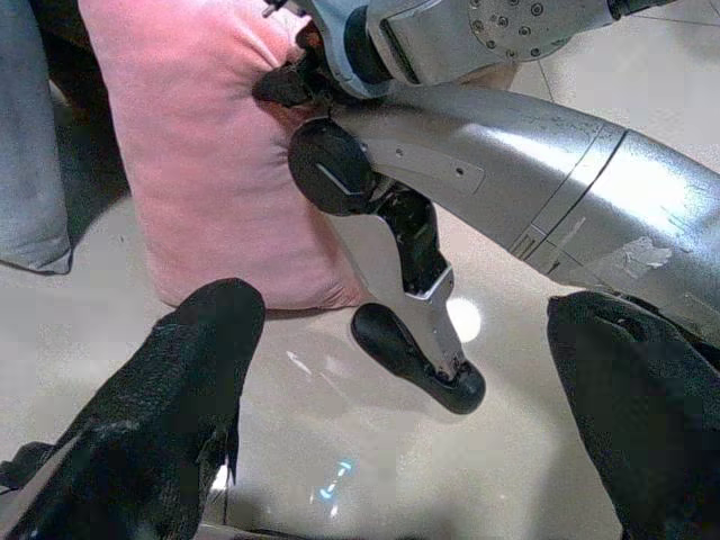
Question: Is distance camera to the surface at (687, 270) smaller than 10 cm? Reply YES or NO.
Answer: NO

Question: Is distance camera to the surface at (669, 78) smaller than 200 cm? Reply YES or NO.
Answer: YES

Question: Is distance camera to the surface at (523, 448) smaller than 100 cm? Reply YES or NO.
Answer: YES

